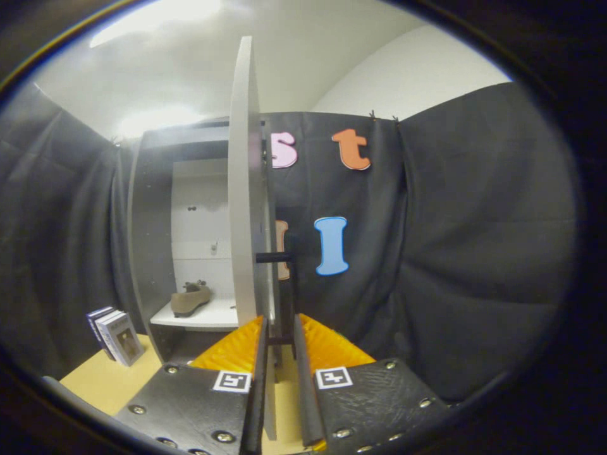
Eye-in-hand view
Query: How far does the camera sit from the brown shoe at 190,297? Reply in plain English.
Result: 18.8 in, roughly.
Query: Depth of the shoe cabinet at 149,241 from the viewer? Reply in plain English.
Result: Depth: 18.5 in.
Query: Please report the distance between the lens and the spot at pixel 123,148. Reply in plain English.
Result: 34.1 in, roughly.
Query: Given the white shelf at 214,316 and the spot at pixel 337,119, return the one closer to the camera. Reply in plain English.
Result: I'd say the white shelf at 214,316.
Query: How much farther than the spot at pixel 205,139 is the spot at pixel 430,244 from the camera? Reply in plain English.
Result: About 13.9 in.
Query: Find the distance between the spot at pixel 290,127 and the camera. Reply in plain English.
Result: It's roughly 38.6 in from the lens.
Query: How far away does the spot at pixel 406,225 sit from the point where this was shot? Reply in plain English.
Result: I'd say 38.6 in.
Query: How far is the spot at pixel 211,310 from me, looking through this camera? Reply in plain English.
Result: The depth is 20.4 in.
